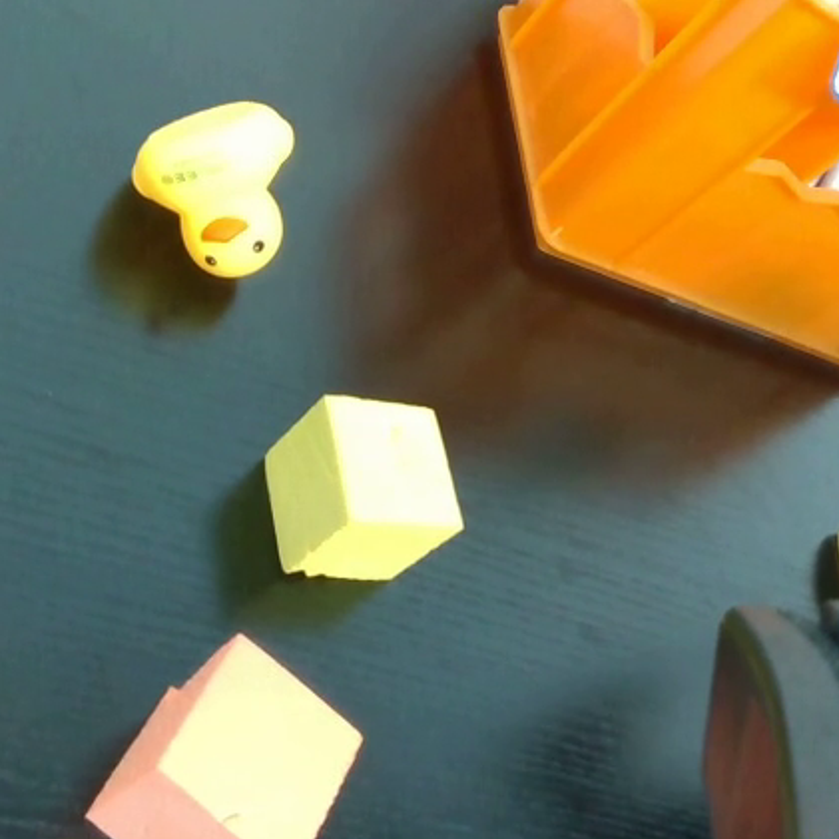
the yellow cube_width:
1.9 in
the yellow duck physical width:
1.6 in
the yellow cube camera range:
11.8 in
